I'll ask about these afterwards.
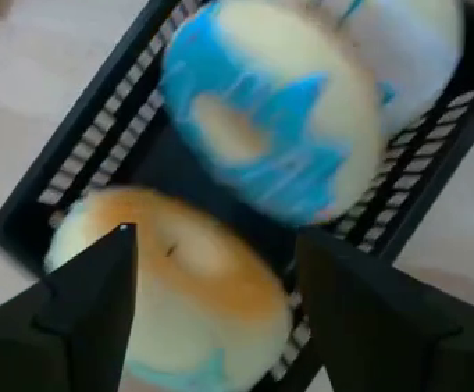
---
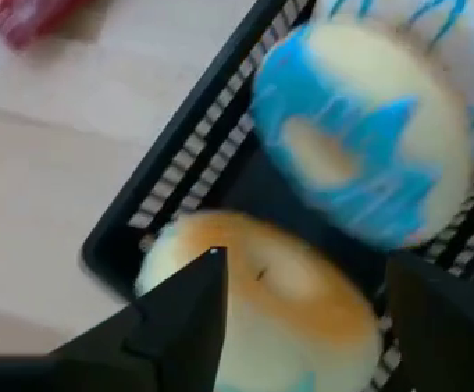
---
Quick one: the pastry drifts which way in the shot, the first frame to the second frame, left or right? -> right
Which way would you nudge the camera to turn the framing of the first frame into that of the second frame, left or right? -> left
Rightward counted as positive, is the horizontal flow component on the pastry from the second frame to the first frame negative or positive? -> negative
